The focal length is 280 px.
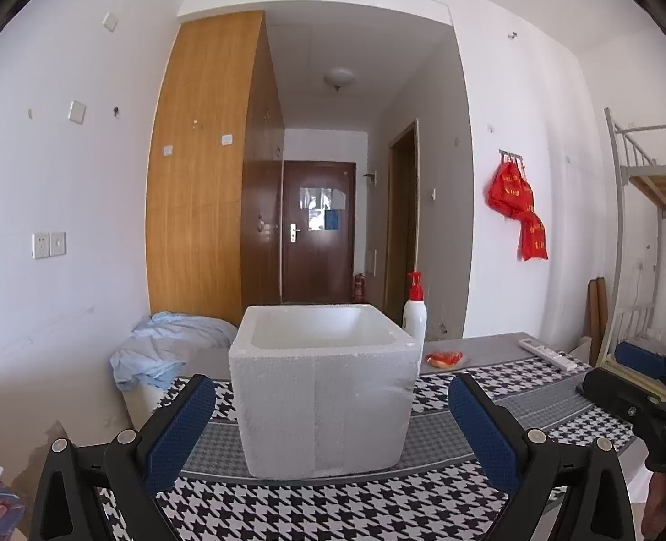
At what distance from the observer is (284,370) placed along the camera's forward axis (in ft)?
0.740

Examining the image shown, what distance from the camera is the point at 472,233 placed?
145.9 cm

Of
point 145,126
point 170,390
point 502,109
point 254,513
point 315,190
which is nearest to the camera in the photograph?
point 254,513

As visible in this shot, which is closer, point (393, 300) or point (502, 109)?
point (502, 109)

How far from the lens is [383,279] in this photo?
3130mm

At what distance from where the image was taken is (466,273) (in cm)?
151.6

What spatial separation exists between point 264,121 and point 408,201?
1.663 meters

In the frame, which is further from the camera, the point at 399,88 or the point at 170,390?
the point at 399,88

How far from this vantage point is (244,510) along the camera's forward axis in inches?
7.68

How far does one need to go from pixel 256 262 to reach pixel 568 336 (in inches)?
100.49

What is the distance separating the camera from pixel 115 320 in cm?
103.3

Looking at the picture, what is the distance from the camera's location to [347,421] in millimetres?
244

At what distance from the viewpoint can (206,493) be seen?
8.20 inches

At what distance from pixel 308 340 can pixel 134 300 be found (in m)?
1.332

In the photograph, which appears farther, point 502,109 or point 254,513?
point 502,109

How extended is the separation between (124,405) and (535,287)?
2518 mm

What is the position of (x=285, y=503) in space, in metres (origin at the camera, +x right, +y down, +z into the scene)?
(-0.049, 0.236, 0.212)

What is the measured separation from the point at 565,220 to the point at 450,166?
97.5 cm

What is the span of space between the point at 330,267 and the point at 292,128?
213.2cm

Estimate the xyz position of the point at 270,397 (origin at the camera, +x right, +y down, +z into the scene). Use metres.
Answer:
(-0.055, 0.111, 0.226)

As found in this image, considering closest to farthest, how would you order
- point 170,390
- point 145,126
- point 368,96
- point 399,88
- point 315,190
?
point 170,390 → point 145,126 → point 399,88 → point 368,96 → point 315,190

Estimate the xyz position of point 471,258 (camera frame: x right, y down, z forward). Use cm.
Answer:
(78.4, -7.9, 146.5)

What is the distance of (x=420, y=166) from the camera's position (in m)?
2.128
